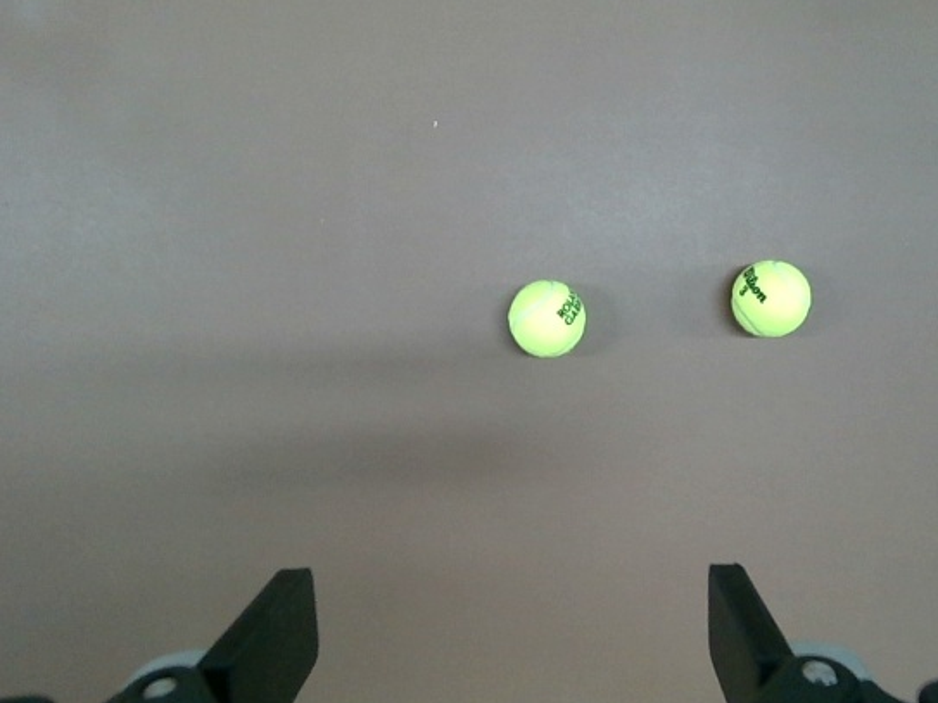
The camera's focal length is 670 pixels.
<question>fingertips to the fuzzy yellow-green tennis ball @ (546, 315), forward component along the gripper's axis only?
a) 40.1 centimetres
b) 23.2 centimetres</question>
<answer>a)</answer>
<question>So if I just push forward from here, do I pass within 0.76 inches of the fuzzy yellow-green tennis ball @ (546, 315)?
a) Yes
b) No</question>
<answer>b)</answer>
